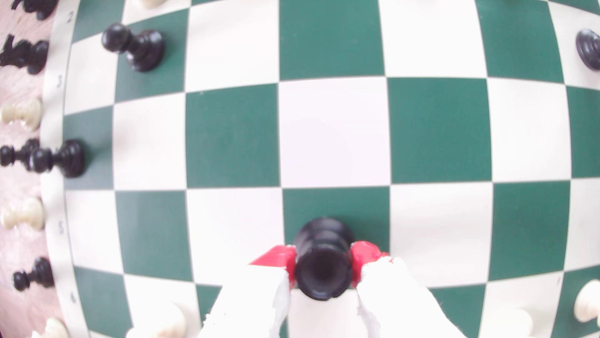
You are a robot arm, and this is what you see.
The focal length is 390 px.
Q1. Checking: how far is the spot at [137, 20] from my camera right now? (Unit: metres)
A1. Roughly 0.141 metres from the viewpoint.

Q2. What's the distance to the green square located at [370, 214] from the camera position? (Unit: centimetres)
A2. I'd estimate 13.1 centimetres.

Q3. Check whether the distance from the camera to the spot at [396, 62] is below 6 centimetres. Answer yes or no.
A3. No.

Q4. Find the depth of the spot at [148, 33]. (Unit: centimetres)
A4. It's about 13.5 centimetres away.

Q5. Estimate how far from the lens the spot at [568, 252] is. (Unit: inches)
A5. I'd say 4.7 inches.

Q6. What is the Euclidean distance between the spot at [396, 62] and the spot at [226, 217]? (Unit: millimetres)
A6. It's about 83 millimetres.

